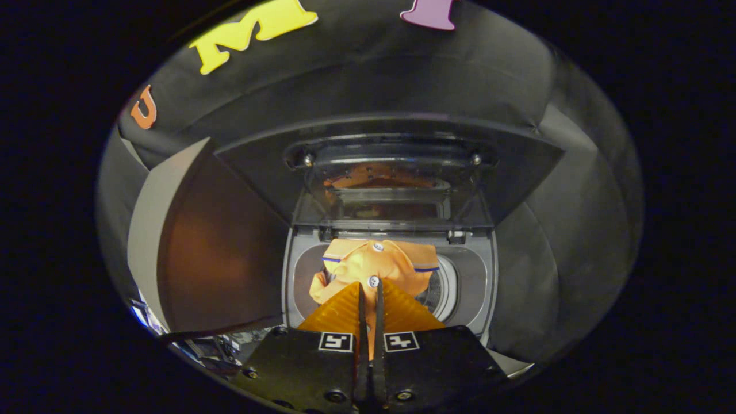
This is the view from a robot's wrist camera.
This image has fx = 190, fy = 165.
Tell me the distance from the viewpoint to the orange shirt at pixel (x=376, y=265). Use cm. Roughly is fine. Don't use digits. fifteen centimetres
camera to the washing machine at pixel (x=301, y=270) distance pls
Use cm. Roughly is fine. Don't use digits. thirty-one centimetres
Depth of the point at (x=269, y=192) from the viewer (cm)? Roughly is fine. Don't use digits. twenty-two centimetres
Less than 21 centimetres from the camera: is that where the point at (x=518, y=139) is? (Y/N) Y
